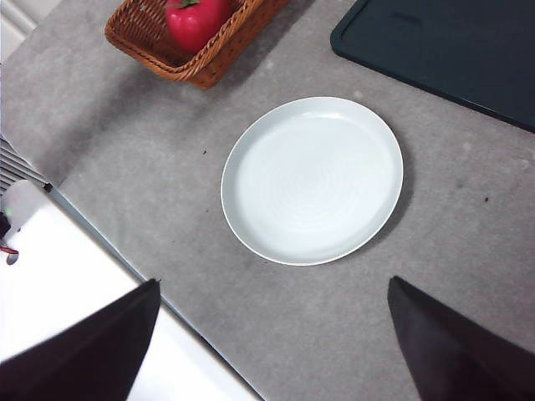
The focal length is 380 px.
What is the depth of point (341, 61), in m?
0.44
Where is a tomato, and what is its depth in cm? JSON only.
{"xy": [194, 20], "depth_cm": 46.1}
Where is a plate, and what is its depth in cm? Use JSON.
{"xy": [313, 179], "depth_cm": 38.9}
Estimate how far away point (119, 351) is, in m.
0.10
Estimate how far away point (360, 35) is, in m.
0.44
